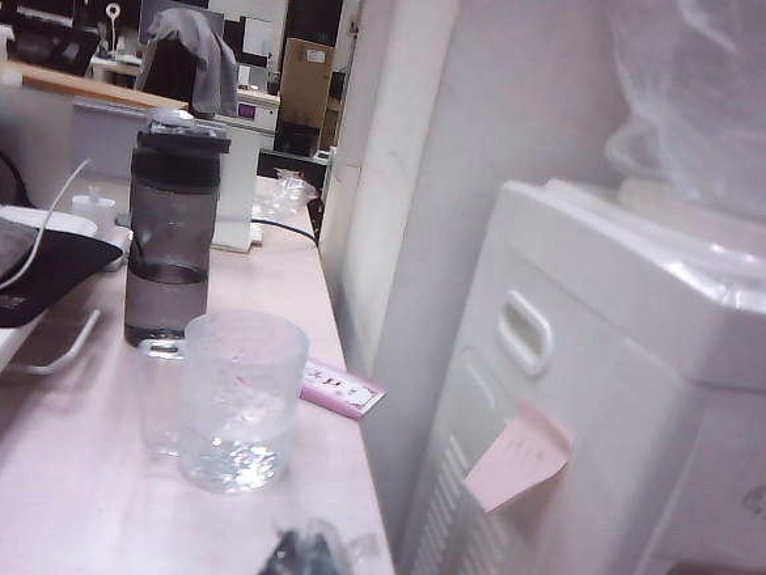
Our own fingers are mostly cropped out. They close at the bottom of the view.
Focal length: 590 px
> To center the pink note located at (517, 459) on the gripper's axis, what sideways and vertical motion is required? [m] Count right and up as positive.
[0.116, -0.203]
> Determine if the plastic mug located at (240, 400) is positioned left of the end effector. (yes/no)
Yes.
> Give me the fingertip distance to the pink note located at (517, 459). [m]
0.338
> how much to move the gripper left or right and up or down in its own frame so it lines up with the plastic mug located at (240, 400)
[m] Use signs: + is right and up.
[-0.066, -0.146]
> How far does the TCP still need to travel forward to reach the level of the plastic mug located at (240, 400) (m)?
0.233
